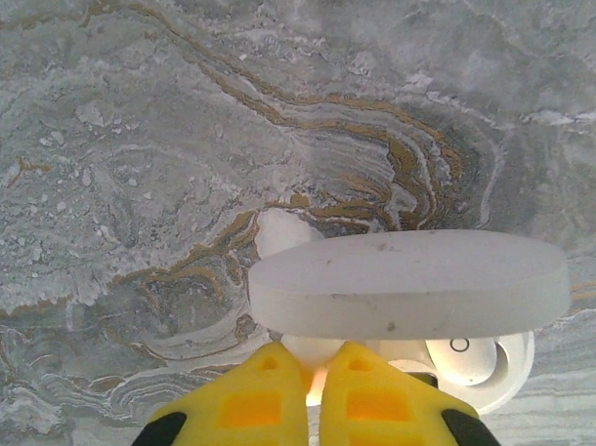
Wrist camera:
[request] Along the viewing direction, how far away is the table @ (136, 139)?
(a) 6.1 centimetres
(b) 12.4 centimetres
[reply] (b) 12.4 centimetres
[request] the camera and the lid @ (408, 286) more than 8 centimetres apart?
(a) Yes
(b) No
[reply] (b) No
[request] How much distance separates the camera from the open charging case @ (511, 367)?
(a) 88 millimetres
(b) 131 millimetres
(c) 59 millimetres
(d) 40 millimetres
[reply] (a) 88 millimetres
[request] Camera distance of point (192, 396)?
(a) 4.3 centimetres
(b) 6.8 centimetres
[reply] (b) 6.8 centimetres
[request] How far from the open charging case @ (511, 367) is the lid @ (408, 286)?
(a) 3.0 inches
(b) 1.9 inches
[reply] (b) 1.9 inches
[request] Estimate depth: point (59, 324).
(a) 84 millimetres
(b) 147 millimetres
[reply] (b) 147 millimetres
